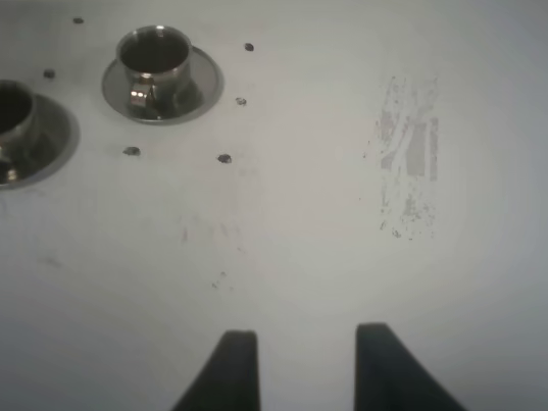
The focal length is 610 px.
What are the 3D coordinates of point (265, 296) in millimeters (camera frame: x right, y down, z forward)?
(-5, 57, 389)

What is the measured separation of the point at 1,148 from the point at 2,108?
3.4 cm

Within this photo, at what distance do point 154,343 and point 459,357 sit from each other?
18.1 centimetres

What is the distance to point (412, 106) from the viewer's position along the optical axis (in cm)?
49.1

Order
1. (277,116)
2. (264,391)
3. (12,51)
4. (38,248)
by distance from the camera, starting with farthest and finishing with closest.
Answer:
(12,51)
(277,116)
(38,248)
(264,391)

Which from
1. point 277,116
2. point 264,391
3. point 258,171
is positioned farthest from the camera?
point 277,116

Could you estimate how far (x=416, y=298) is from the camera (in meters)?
0.389

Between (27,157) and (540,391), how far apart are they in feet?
1.199

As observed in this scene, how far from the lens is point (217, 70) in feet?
1.686

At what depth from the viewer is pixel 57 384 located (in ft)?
1.163

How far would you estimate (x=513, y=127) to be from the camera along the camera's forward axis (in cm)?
47.6

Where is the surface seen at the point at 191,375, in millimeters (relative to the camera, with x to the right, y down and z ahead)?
(-48, 99, 358)

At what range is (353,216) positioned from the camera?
42.6 centimetres

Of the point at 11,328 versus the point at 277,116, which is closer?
the point at 11,328

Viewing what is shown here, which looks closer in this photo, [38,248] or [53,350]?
[53,350]

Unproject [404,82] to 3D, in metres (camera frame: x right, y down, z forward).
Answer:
(0.108, -0.102, 0.508)

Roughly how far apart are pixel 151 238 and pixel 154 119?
0.353 ft

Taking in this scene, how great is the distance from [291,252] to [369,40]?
0.230 metres

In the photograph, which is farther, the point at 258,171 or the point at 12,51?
the point at 12,51

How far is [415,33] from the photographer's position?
1.786ft

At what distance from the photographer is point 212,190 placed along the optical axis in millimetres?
440

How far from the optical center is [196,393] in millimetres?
92

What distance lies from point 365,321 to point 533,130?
0.215 meters
